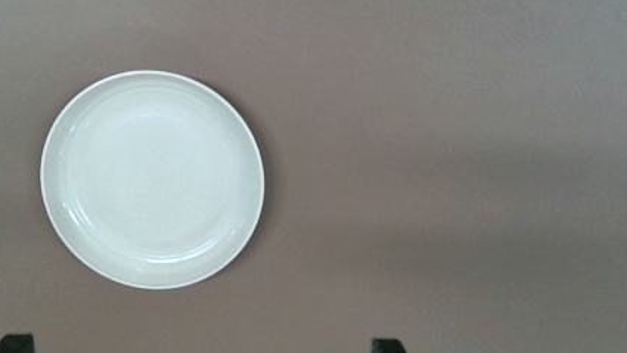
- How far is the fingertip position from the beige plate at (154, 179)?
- The gap from the gripper tips to the beige plate at (154, 179) is around 0.367 metres.
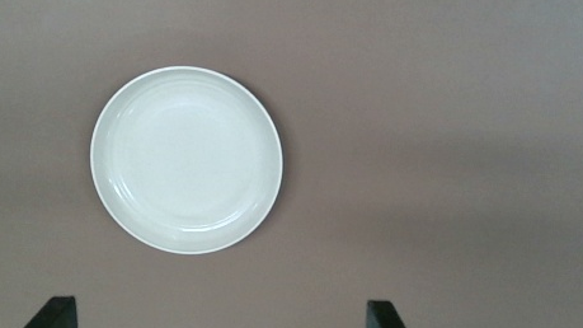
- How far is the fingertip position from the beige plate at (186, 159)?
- The gap from the gripper tips to the beige plate at (186, 159) is around 0.368 metres.
